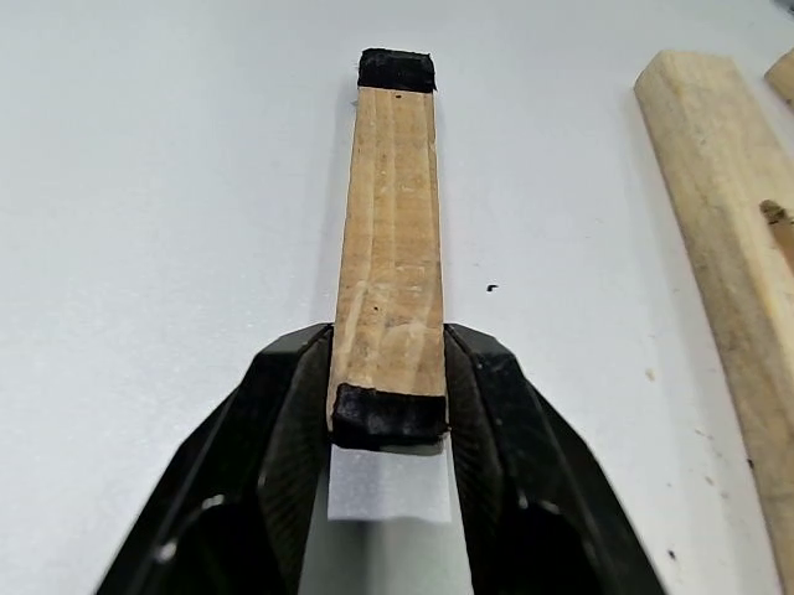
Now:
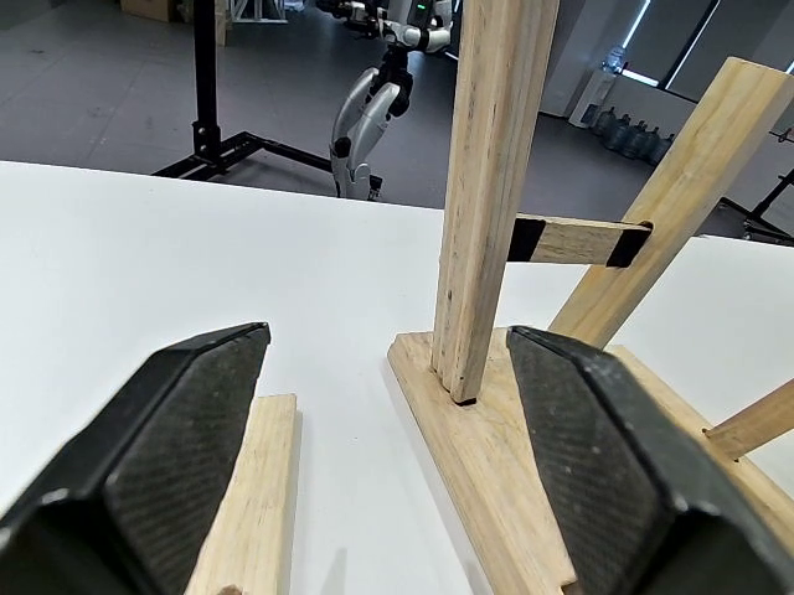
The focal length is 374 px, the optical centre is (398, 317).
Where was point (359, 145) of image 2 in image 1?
out of view
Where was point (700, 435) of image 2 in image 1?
out of view
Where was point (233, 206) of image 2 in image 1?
out of view
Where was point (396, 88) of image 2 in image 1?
out of view
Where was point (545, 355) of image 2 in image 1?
on the gripper
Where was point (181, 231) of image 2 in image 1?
out of view
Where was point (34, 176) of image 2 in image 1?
out of view
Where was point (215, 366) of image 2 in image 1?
on the gripper
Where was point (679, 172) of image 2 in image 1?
out of view
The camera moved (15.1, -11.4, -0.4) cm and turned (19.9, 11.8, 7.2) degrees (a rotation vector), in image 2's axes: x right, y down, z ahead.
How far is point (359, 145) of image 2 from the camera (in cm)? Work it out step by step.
Same point in image 1: out of view, so can't triangulate
Depth by eye: about 155.6 cm
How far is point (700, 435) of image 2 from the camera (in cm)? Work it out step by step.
Same point in image 1: out of view, so can't triangulate
Depth by eye: about 28.9 cm
